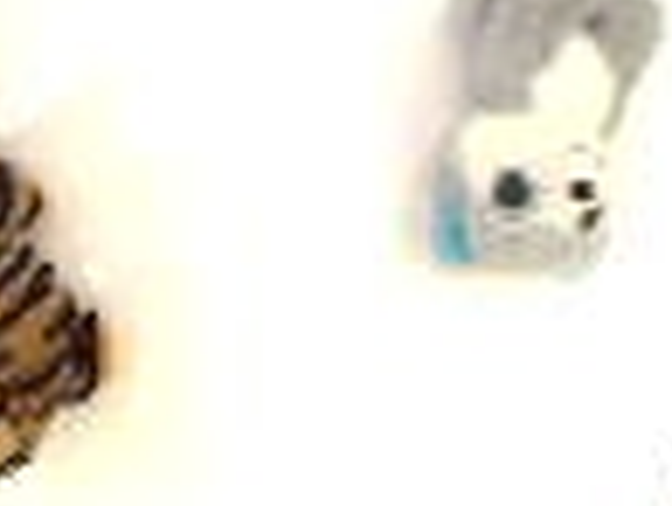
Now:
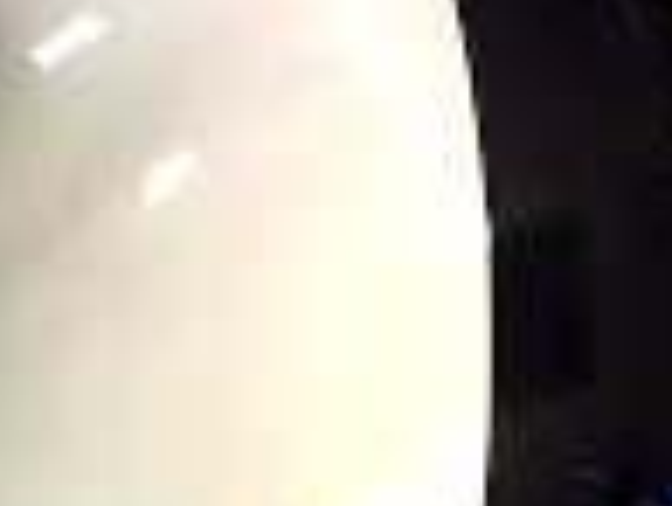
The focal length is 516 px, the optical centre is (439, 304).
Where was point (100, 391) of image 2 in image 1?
[636, 222]
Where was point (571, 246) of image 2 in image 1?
out of view
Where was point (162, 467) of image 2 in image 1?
[653, 257]
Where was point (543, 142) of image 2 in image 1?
hidden
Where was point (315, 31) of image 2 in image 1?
out of view
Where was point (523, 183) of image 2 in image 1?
hidden
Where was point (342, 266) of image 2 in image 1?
out of view
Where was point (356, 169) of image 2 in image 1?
out of view
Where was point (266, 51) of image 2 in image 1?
out of view
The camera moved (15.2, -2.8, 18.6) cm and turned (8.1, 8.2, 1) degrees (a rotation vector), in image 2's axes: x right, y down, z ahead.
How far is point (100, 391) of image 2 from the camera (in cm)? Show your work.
Same point in image 1: (636, 222)
Lens distortion: too large to triangulate
Depth by eye ≈ 11.1 cm
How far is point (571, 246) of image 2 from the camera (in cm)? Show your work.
Same point in image 1: out of view, so can't triangulate
Depth by eye ≈ 90.4 cm
